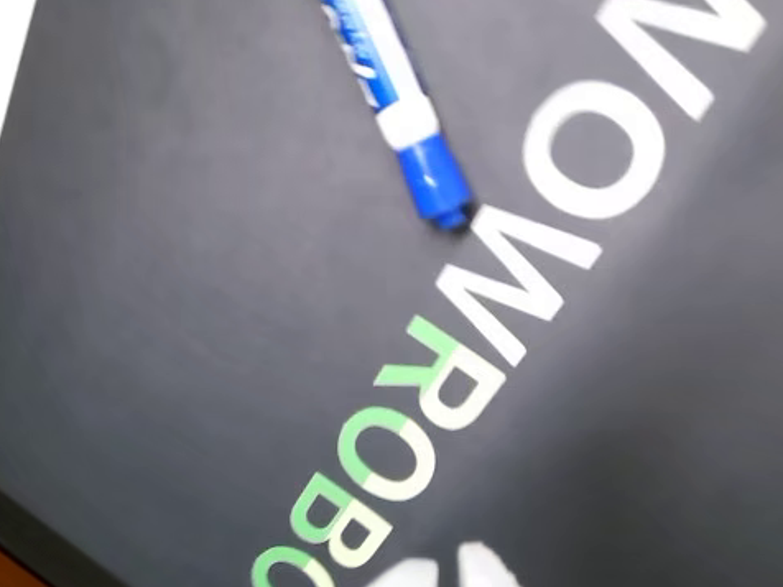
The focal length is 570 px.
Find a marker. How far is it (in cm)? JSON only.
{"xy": [369, 58], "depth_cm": 16.8}
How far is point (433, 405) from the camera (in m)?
0.212
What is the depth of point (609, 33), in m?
0.165
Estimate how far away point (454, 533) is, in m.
0.225
